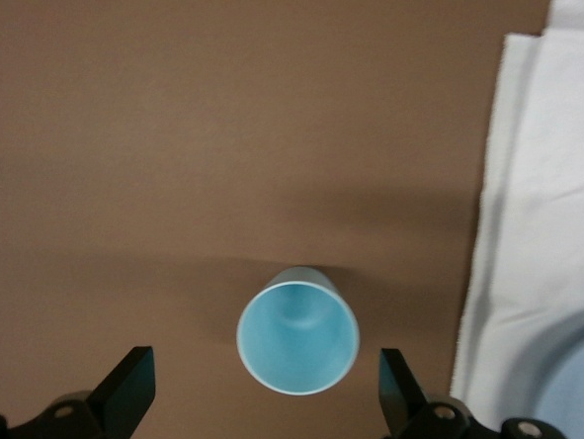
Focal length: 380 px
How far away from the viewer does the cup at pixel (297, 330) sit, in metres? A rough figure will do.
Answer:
Roughly 0.32m from the viewpoint.
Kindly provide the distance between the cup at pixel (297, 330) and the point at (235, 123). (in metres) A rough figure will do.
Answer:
Looks like 0.18m.
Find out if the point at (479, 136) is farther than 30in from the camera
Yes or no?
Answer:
No.
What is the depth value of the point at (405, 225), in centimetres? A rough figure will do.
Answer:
It's roughly 31cm from the lens.
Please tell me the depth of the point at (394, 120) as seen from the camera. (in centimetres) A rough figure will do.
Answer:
About 30cm from the camera.
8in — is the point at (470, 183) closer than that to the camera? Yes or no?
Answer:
No.
